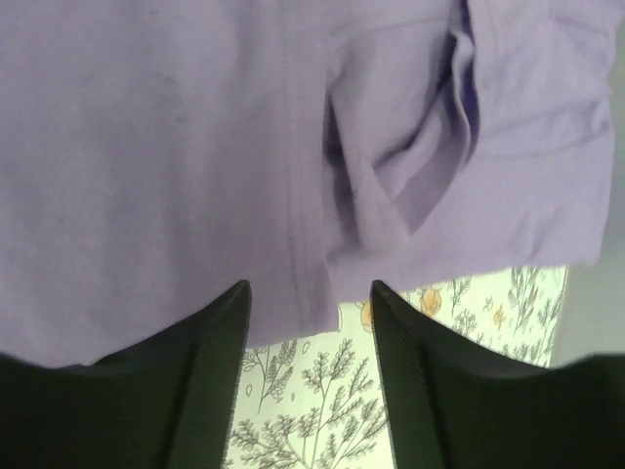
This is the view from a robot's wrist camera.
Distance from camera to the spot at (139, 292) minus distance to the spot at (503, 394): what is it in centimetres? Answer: approximately 12.2 centimeters
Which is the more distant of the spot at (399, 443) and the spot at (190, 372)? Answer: the spot at (399, 443)
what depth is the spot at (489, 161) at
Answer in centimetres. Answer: approximately 24.5 centimeters
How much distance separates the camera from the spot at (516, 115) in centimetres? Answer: approximately 24.9 centimeters
